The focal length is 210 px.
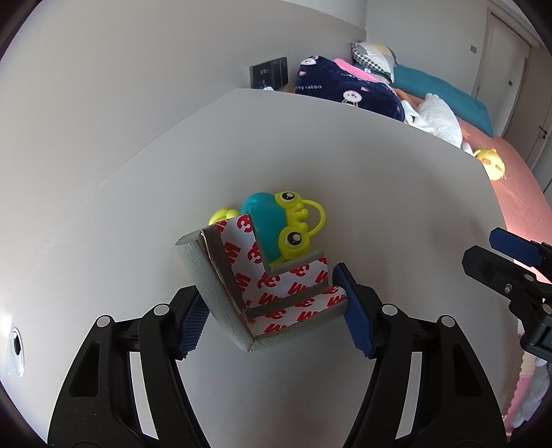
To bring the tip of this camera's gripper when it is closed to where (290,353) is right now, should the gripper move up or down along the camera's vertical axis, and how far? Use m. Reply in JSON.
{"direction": "down", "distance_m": 0.041}

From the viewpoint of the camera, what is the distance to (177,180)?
0.195 metres

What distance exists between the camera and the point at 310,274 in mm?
101

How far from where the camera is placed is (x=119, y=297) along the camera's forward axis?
119 millimetres

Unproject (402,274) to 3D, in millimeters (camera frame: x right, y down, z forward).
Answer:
(90, 40, 130)

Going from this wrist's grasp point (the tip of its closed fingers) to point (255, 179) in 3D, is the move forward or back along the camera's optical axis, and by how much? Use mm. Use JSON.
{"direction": "forward", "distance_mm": 60}

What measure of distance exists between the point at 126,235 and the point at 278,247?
0.138 m

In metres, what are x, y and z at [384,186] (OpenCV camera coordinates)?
(0.103, -0.031, 0.185)

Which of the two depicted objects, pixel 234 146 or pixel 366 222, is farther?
pixel 234 146

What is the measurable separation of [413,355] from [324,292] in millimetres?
79

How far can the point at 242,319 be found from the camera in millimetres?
74

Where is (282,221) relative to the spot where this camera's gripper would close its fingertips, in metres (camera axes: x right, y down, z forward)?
(0.003, -0.033, -0.003)

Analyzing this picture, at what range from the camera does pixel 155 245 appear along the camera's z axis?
0.148 metres

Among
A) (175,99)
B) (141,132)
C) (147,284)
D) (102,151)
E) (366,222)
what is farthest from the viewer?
(175,99)

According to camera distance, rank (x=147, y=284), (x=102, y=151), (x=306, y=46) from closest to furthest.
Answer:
(x=147, y=284) < (x=102, y=151) < (x=306, y=46)

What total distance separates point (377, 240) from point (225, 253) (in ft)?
0.378

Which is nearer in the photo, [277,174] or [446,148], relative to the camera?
[277,174]

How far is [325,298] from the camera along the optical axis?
95mm

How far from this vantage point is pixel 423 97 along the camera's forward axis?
3.851ft

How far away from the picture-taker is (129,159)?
0.227 m

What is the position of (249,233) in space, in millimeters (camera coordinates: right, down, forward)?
(-12, 6, 89)

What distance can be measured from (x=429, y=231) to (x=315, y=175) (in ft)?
0.384

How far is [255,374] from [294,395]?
0.084 feet

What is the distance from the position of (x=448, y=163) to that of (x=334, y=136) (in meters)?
0.171

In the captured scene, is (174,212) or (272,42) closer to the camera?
(174,212)

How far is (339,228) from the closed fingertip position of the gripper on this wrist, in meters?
0.060

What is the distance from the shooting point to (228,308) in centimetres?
7.1
